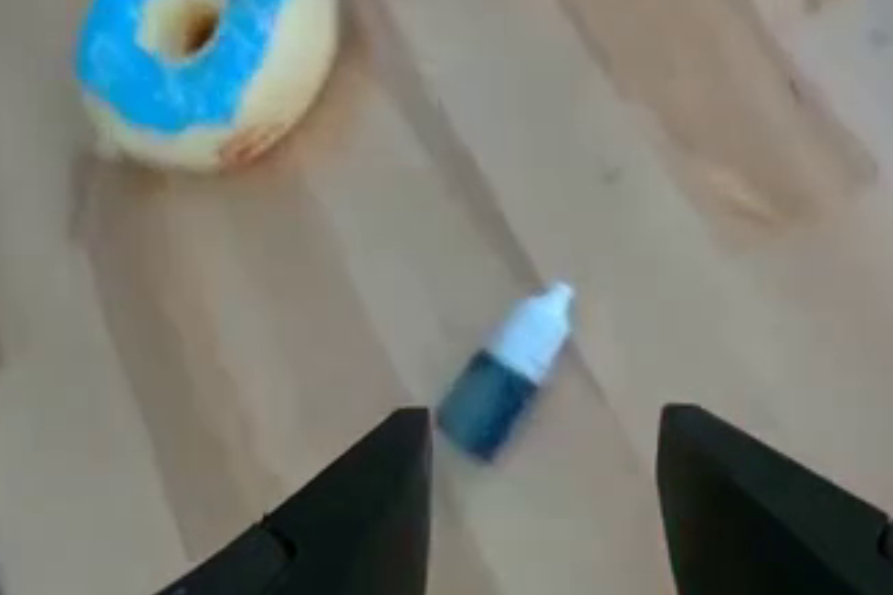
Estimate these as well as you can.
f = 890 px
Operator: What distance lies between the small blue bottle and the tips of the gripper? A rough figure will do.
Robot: About 0.11 meters.
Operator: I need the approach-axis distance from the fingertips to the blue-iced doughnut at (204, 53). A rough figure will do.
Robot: 0.17 meters along the approach axis.
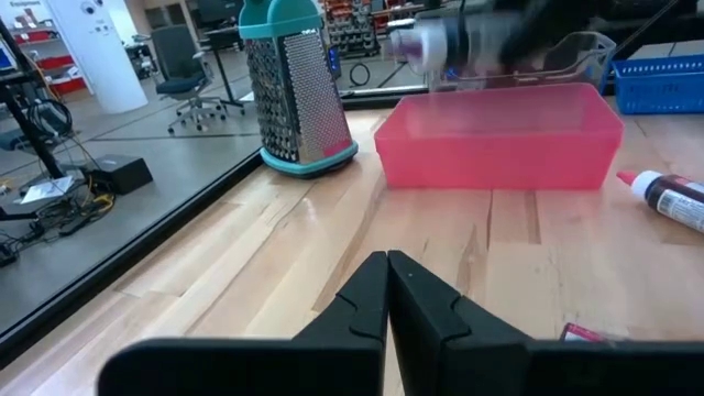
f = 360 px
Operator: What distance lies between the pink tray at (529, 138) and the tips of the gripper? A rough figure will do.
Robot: About 0.29 meters.
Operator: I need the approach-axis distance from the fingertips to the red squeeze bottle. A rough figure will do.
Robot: 0.19 meters along the approach axis.
